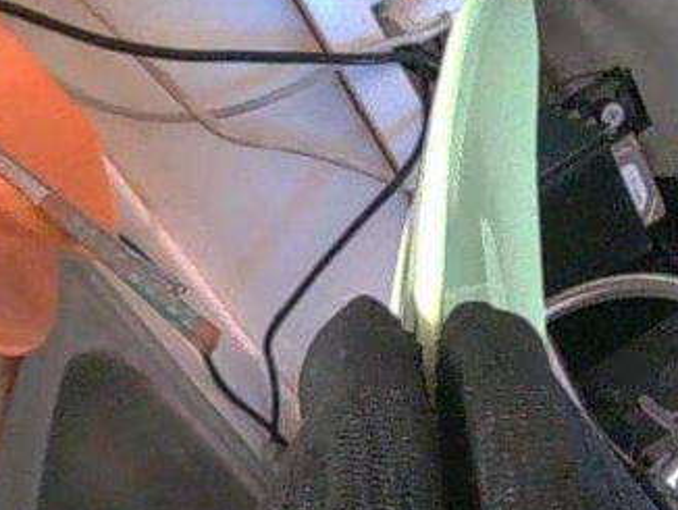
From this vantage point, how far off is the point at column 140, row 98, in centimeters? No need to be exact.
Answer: 55
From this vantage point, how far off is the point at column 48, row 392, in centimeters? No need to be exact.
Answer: 38
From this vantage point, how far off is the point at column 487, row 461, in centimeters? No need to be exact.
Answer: 7
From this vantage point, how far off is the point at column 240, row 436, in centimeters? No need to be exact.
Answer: 61
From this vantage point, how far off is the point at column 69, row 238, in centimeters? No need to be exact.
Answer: 32
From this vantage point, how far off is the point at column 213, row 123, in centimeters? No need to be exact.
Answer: 53
